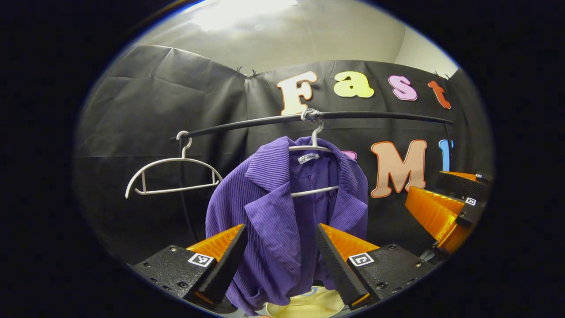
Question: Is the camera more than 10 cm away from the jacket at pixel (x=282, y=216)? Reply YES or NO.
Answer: YES

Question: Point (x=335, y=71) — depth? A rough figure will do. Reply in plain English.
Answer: The distance between the camera and point (x=335, y=71) comes out to 67 cm.

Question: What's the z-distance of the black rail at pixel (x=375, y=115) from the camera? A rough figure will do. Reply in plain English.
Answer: Measured from the camera, the black rail at pixel (x=375, y=115) is 24 cm away.

